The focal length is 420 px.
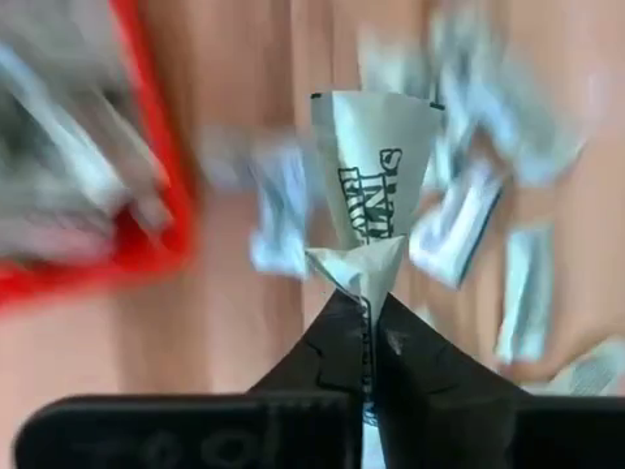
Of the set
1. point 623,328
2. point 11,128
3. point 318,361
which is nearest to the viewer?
point 318,361

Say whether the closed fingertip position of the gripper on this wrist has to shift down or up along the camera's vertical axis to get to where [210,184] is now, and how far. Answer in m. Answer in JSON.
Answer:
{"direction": "up", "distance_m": 0.042}

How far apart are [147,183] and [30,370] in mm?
104

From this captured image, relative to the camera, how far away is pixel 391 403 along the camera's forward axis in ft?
0.26

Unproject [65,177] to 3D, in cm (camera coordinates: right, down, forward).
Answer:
(-9.6, -2.2, 16.7)

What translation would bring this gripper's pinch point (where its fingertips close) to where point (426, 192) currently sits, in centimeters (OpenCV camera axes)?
(3.5, -3.8, 7.1)

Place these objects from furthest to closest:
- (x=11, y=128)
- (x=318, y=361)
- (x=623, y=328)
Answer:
1. (x=623, y=328)
2. (x=11, y=128)
3. (x=318, y=361)

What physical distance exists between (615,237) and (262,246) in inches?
6.16

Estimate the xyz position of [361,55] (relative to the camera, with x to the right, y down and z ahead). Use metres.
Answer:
(0.021, -0.077, 0.181)

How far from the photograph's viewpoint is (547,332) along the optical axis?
0.597 feet

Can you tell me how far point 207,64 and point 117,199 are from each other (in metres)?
0.07

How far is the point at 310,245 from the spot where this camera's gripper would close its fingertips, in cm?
7.6

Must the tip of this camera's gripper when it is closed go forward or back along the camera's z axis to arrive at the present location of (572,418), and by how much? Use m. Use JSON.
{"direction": "back", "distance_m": 0.074}

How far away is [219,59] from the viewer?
0.602ft

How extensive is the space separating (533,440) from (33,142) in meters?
0.19

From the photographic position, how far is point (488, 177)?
0.18 m

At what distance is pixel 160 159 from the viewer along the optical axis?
0.578 ft

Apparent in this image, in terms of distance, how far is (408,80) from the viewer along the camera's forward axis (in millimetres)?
179

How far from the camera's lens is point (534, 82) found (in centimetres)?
17.9

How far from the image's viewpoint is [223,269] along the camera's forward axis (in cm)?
18.8

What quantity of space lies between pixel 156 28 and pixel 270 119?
0.204ft

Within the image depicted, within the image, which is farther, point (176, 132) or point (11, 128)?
point (176, 132)

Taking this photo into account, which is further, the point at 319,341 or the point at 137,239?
the point at 137,239

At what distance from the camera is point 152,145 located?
0.17m

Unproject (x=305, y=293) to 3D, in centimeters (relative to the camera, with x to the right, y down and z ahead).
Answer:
(-0.3, 2.6, 18.7)

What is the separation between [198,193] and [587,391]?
19.0 centimetres
